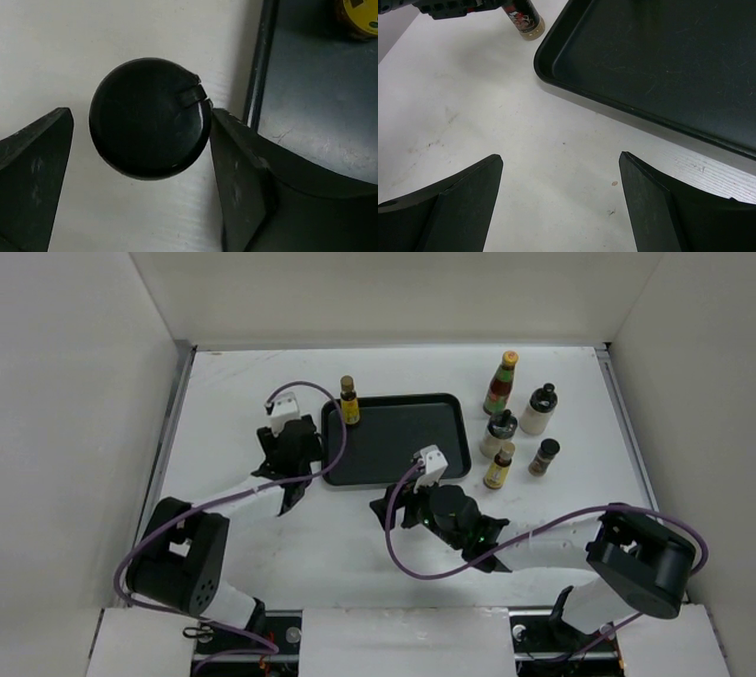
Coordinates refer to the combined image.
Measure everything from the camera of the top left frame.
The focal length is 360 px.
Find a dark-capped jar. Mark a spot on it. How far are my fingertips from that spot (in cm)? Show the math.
Where the fingertips would meet: pixel (138, 116), depth ≈ 14.9 cm
Dark-capped jar: pixel (148, 118), depth ≈ 11.9 cm
Forward = object depth − fingertip depth = 11.9 − 14.9 = -3.0 cm
Right of the fingertips ≈ 0.4 cm
Down from the fingertips ≈ -0.3 cm
Distance = √(forward² + right² + down²) = √((-3.0)² + 0.4² + (-0.3)²) = 3.0 cm
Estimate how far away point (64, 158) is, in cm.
13.8
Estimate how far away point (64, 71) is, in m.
0.228
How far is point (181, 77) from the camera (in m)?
0.123
